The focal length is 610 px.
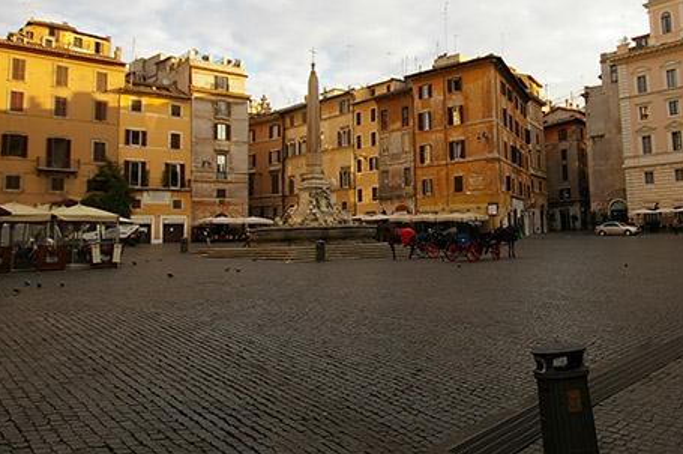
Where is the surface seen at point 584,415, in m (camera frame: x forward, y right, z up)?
(3.65, 1.49, -1.15)

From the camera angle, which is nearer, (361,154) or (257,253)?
(257,253)

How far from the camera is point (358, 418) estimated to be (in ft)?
16.3

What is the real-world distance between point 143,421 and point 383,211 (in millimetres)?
48285

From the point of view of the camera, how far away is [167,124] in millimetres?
52904

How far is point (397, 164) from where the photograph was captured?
51918 millimetres

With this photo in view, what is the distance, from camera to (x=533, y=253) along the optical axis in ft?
85.8

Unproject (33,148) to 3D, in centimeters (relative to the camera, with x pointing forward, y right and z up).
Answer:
(4620, -2142, 575)

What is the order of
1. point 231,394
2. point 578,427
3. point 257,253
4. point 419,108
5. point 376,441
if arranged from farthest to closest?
point 419,108 → point 257,253 → point 231,394 → point 376,441 → point 578,427

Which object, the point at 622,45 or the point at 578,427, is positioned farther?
the point at 622,45

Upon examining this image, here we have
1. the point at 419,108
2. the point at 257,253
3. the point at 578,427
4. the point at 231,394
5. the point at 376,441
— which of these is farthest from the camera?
the point at 419,108

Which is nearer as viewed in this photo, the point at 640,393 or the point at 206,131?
the point at 640,393

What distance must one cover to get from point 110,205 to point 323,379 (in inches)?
1715

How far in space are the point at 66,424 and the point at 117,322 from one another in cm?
529

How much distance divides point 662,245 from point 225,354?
2624cm

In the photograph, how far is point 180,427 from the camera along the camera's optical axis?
16.4ft

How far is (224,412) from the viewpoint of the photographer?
5.32m

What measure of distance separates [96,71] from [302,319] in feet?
147

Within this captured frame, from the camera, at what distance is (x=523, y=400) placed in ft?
16.9

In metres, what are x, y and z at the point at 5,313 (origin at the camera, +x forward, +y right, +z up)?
(11.81, -5.82, -1.46)

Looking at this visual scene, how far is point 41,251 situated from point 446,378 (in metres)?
20.9

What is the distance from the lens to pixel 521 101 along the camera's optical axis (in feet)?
181

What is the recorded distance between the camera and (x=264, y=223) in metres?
52.9
